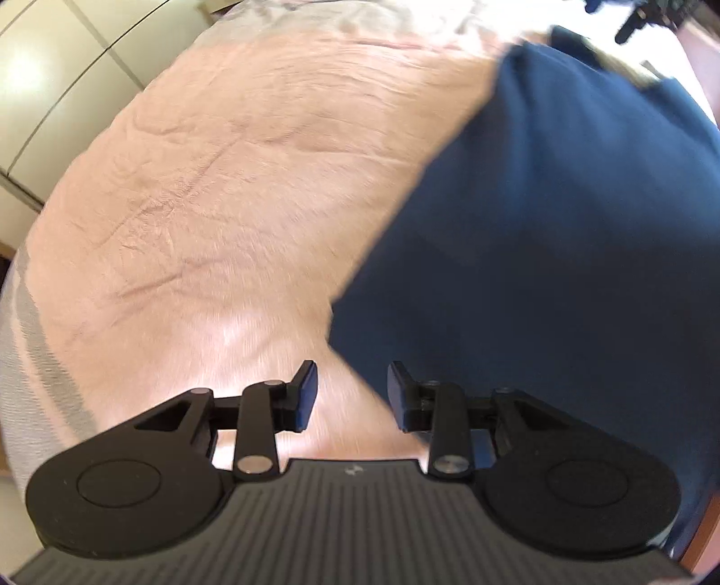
Q1. If you stretched a string from the point at (497, 239) straight to the point at (339, 321), how long would it be?
A1. It's about 14.8 cm.

Q2. Between the point at (546, 279) and the point at (380, 258), which is nearer the lens?
A2. The point at (546, 279) is closest.

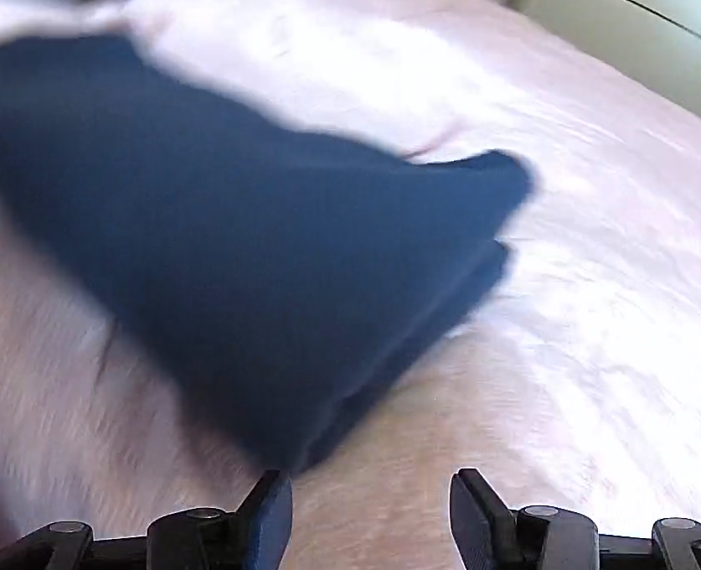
Q3. If you stretched a string from the point at (626, 562) straight to the point at (453, 115), how long would it be?
A3. It's about 54.4 cm.

Q4. Between the point at (689, 436) and the point at (453, 115), which is nearer the lens?
A4. The point at (689, 436) is closest.

